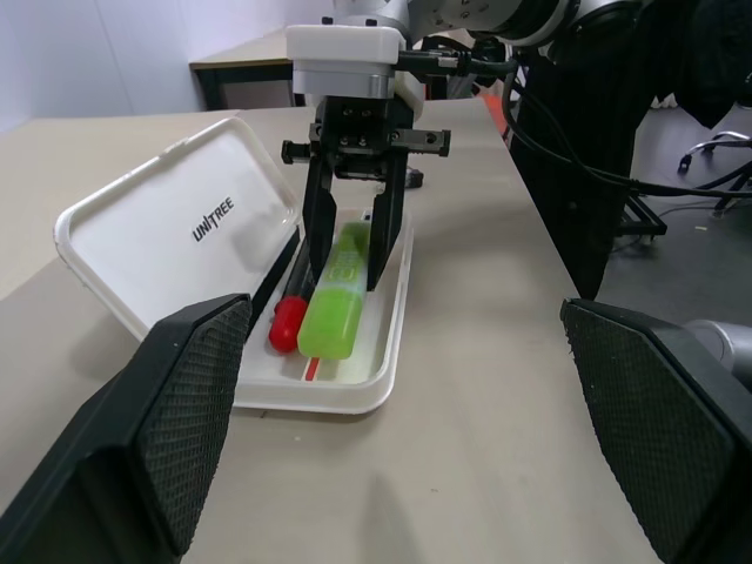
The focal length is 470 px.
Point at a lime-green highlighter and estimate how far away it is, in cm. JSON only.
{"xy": [327, 334], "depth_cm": 21.7}
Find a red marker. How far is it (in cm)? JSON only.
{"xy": [290, 310], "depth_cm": 25.1}
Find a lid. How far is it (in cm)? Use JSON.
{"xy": [194, 226], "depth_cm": 26.3}
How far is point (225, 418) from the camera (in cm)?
8.6
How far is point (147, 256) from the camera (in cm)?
22.2
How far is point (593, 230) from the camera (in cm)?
95.3
